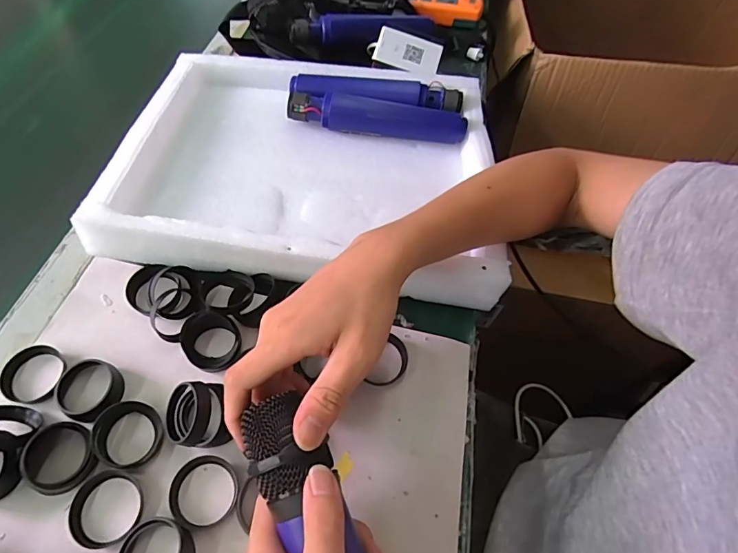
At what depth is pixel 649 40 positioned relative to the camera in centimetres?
96.0

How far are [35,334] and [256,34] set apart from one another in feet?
1.480

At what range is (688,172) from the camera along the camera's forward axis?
12.83 inches

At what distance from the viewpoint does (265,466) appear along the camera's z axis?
0.233 metres

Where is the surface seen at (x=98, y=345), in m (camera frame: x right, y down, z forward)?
(-0.219, 0.055, 0.332)

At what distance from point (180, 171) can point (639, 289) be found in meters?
0.396

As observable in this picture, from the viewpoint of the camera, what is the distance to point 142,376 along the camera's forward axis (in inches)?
12.86

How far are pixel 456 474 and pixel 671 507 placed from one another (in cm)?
13.5

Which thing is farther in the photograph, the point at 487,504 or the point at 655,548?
the point at 487,504

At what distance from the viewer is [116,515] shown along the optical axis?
0.273 meters

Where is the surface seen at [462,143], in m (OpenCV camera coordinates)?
(0.097, -0.144, 0.476)

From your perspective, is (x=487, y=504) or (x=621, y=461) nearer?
(x=621, y=461)

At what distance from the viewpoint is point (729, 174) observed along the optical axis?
0.303 m

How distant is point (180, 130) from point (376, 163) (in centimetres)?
20.5

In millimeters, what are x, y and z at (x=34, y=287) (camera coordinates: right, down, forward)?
(-295, 10, 355)

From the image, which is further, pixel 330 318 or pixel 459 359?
pixel 459 359

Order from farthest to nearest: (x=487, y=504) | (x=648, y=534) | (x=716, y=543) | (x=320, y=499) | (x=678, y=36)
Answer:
(x=678, y=36) > (x=487, y=504) > (x=648, y=534) > (x=716, y=543) > (x=320, y=499)

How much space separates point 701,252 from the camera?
29.9 centimetres

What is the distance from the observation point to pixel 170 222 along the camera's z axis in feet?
1.112

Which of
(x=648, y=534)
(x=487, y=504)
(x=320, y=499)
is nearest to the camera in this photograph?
(x=320, y=499)

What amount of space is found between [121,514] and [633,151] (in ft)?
2.772

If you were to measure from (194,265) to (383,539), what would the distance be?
0.249 meters

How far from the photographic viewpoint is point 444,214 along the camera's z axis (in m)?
0.317
